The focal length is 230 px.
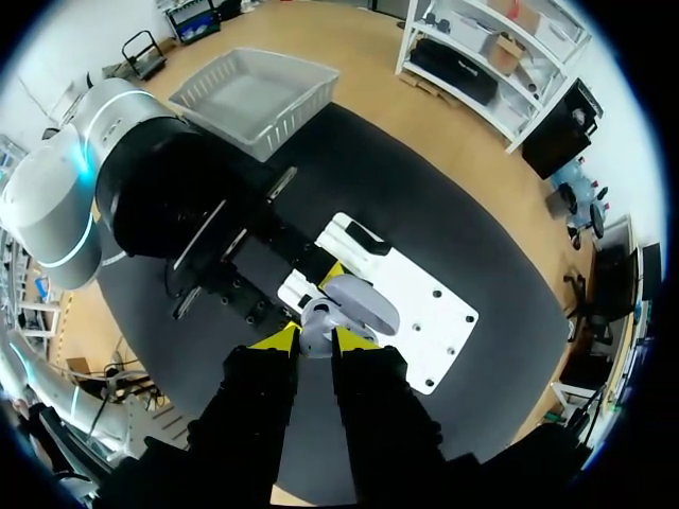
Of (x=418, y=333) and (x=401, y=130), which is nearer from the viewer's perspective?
(x=418, y=333)

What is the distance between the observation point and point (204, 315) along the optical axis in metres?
0.311

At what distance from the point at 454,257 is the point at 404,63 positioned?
1.892 meters

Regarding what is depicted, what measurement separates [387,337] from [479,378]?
212 mm

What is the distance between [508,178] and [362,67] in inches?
59.60

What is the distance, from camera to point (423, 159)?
376 mm

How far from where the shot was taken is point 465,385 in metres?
0.279

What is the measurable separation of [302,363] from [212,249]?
0.245 meters

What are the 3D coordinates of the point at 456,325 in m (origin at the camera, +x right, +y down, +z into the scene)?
(0.212, 0.125, 0.301)

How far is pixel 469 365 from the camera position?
28.7cm

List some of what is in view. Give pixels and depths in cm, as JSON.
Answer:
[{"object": "box", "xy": [255, 95], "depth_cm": 42.3}, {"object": "board", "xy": [424, 318], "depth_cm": 30.4}, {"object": "case", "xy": [316, 314], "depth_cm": 12.1}]

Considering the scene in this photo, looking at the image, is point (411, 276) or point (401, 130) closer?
point (411, 276)

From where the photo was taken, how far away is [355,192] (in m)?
0.358

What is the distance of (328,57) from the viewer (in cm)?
150.8

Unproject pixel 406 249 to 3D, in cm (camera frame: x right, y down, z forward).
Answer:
(12.8, 0.3, 33.5)

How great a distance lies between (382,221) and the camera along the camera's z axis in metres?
0.346

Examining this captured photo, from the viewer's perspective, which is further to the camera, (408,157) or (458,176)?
(458,176)

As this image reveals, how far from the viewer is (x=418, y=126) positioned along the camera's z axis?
130.3 centimetres
